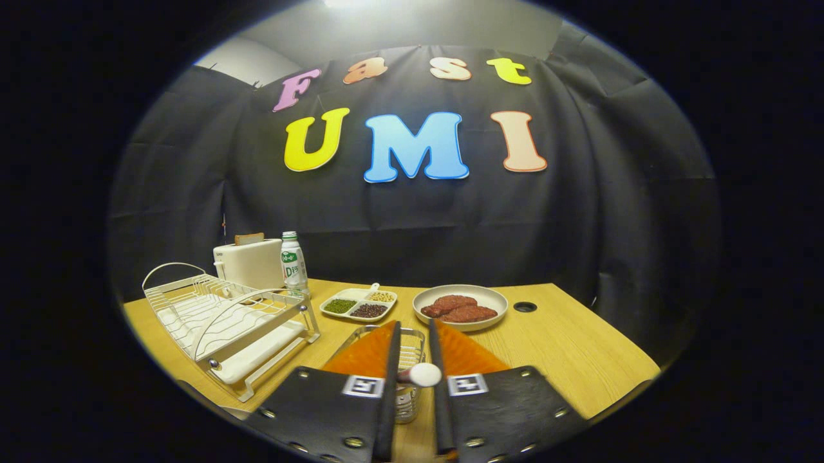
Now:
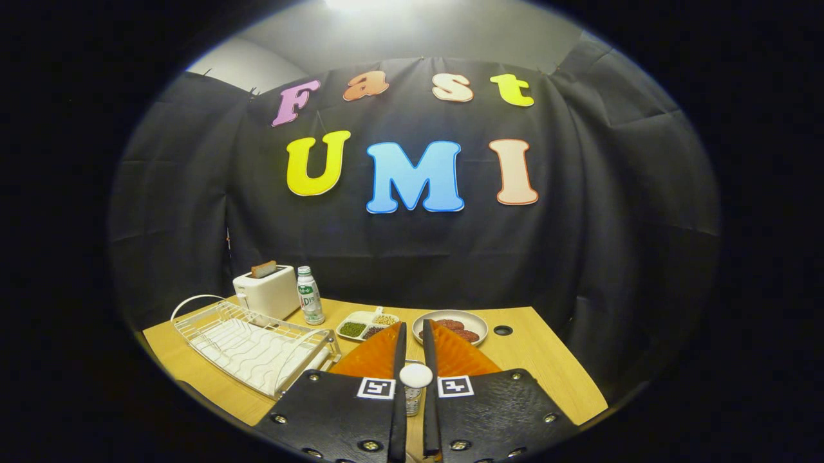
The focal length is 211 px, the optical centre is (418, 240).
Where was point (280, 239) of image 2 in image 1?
[275, 217]
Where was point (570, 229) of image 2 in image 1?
[584, 198]
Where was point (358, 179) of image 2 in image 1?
[357, 152]
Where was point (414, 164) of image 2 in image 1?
[414, 134]
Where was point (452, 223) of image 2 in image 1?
[457, 191]
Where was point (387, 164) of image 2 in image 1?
[386, 134]
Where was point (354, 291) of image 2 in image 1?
[350, 271]
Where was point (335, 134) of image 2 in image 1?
[334, 112]
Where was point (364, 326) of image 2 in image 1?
[354, 303]
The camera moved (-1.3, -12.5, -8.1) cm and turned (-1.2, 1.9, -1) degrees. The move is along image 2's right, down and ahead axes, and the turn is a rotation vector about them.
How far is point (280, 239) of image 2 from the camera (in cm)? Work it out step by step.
In image 1: (275, 217)
Lens distortion: too large to triangulate
Estimated depth ≈ 77.4 cm
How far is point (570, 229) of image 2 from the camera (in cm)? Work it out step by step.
In image 1: (584, 198)
Lens distortion: too large to triangulate
Estimated depth ≈ 66.9 cm
